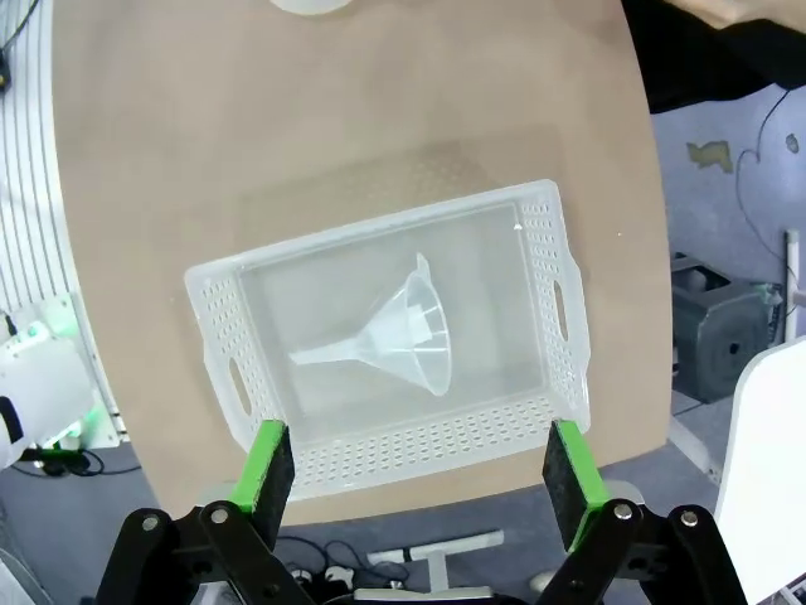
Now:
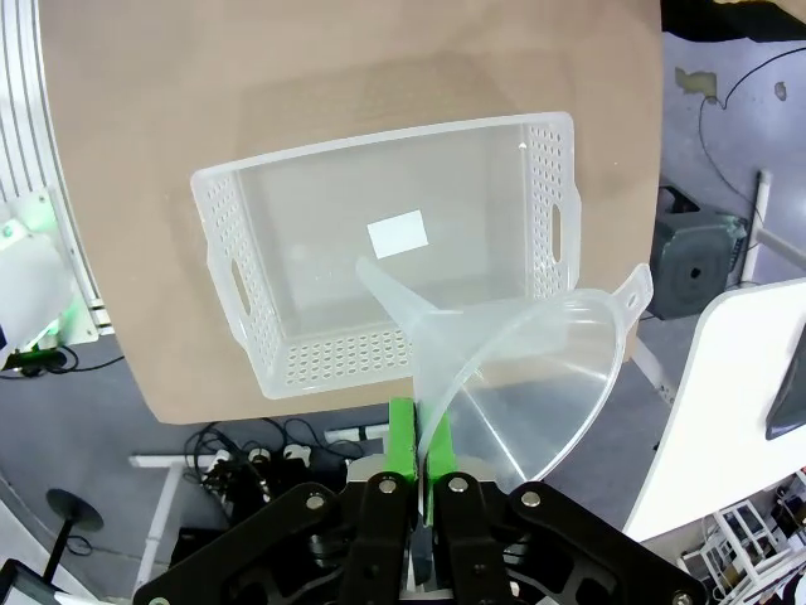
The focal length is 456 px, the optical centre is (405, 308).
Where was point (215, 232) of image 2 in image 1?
[212, 329]
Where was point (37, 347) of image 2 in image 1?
[58, 445]
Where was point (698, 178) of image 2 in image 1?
[726, 253]
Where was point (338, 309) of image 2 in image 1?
[346, 412]
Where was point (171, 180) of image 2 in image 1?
[177, 284]
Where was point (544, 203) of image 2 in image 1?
[546, 282]
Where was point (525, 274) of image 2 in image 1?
[540, 362]
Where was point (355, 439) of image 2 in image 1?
[400, 560]
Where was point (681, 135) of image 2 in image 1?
[703, 212]
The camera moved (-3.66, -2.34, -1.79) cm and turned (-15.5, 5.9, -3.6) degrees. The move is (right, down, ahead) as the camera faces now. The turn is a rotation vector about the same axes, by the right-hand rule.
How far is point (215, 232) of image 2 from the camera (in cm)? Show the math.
Same point in image 1: (212, 329)
Lens distortion: too large to triangulate
Depth ≈ 32.6 cm
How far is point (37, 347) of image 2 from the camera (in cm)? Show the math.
Same point in image 1: (58, 445)
Lens distortion: too large to triangulate
Depth ≈ 52.1 cm
